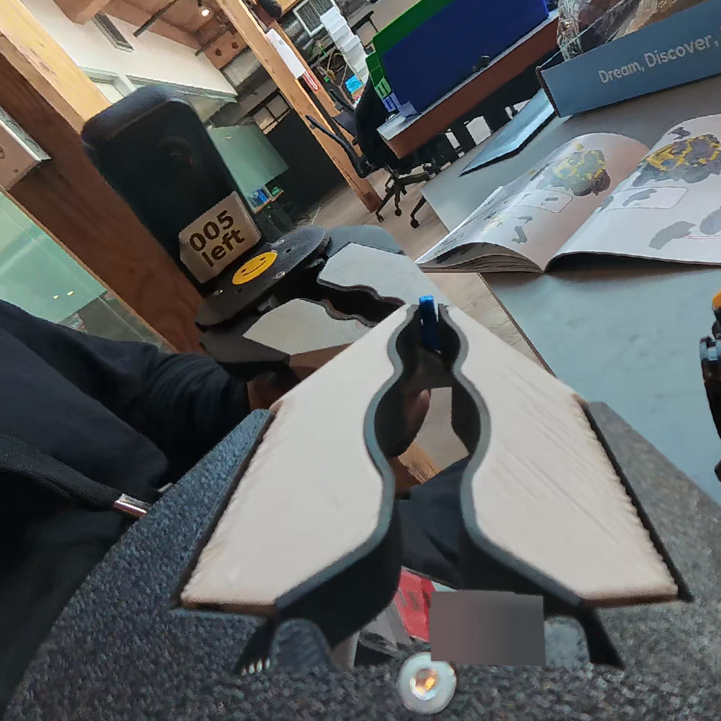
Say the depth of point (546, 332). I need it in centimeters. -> Approx. 25.3 cm
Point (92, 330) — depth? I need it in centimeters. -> Approx. 348.5 cm
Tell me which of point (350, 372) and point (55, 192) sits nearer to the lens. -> Point (350, 372)
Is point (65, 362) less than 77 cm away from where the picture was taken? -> Yes
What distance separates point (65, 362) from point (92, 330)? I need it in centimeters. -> Approx. 344.1 cm
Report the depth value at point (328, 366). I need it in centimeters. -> Approx. 11.0 cm
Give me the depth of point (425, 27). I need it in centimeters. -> Approx. 77.2 cm
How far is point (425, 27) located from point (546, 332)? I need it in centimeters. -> Approx. 72.0 cm
